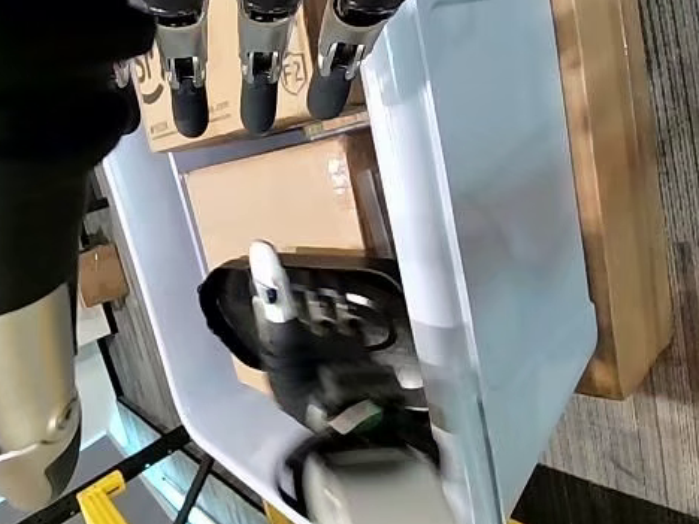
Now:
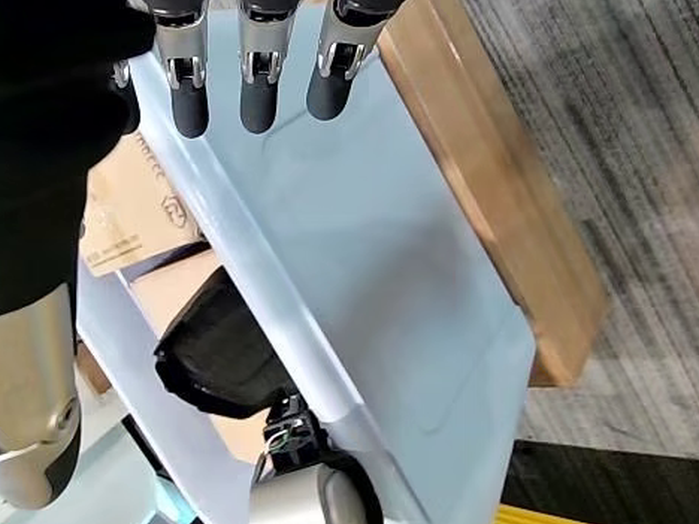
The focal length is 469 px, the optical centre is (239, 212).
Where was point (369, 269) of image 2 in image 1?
[496, 193]
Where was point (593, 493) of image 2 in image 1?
out of view
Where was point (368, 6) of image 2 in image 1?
on the gripper
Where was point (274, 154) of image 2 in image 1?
[449, 20]
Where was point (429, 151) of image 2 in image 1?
[563, 104]
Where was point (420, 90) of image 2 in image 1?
[582, 35]
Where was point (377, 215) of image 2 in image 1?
[513, 143]
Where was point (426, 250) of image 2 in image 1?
[542, 204]
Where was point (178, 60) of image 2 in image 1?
on the gripper
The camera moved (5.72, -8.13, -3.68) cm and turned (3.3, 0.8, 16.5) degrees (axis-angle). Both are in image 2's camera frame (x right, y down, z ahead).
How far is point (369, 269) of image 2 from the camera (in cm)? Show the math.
In image 1: (496, 193)
Lens distortion: small
Without the rotation = (496, 193) rotated by (-3.3, -0.8, -16.5) degrees = (474, 149)
Shift in y = 149 − 269 = -120 px
Pixels from centre = 149 − 212 = -63 px
Depth = (focal length × move down − pixels from centre × move ahead) ÷ shift = (469 × (-8.13) − (-63) × (-3.68)) ÷ (-120) = (-3812.97 − 231.84) ÷ (-120) = -4044.81 ÷ (-120) = 33.7 cm
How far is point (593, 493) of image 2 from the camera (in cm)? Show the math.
In image 1: out of view, so can't triangulate
Depth ≈ 71.3 cm
